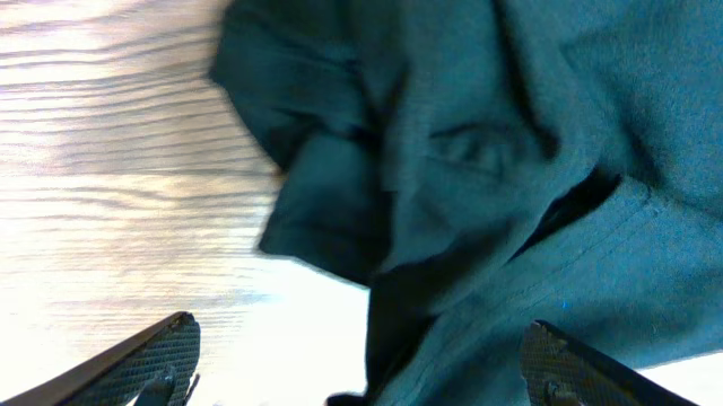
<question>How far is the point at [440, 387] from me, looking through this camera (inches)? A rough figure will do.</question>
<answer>About 8 inches.</answer>
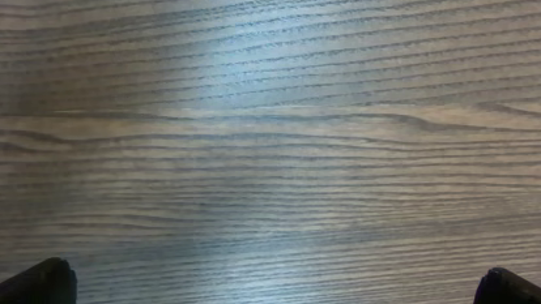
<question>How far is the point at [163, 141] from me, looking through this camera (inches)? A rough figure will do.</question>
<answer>About 9 inches.</answer>
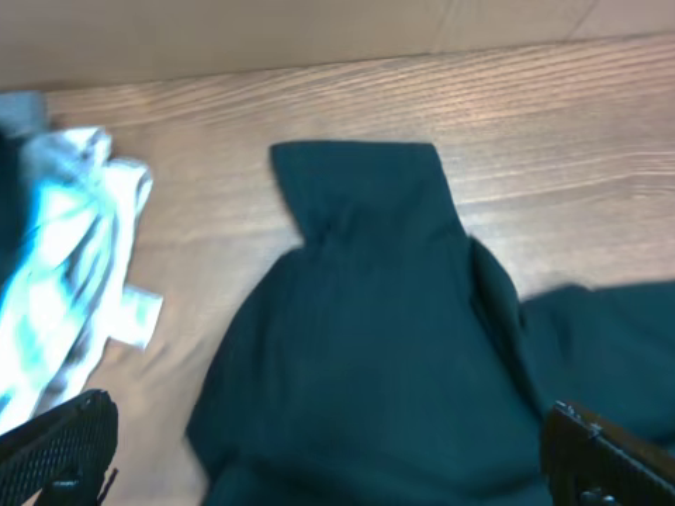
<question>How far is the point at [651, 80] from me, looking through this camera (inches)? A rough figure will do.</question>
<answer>About 19 inches.</answer>
